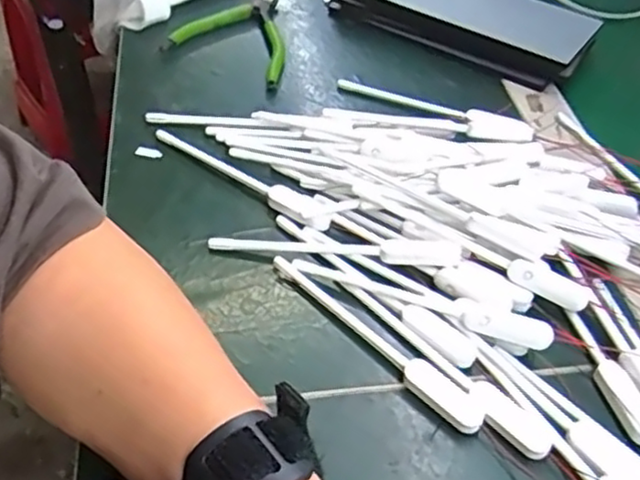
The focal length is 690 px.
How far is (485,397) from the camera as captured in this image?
34.0 cm

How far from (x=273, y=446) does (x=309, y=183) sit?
0.763ft

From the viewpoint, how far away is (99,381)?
26.7 cm

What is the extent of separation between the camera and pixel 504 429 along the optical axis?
1.084ft

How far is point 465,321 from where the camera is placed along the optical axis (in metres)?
0.363

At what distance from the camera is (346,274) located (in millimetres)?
395

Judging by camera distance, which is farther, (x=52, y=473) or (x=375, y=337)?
(x=52, y=473)

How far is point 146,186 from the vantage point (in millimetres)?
448

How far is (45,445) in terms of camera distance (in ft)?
3.546

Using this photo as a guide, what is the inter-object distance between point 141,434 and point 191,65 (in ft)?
1.147

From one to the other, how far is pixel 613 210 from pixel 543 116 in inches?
4.55

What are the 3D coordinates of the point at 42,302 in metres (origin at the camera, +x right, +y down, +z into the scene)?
(-0.117, 0.026, 0.291)

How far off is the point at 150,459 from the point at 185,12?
0.423 meters

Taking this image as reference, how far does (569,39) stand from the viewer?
523mm

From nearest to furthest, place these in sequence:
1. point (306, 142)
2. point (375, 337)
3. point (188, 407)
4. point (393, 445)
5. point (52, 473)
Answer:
point (188, 407)
point (393, 445)
point (375, 337)
point (306, 142)
point (52, 473)

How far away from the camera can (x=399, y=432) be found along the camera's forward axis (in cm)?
33.5

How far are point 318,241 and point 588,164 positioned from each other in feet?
0.628

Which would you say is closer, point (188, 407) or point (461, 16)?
point (188, 407)

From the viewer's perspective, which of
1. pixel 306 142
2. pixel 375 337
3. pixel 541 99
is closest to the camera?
pixel 375 337

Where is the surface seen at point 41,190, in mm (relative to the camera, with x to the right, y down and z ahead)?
(-124, -22, 307)

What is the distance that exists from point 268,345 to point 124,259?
0.091 meters

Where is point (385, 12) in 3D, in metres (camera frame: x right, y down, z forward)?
(0.055, -0.189, 0.574)

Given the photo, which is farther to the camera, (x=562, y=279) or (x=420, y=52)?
(x=420, y=52)
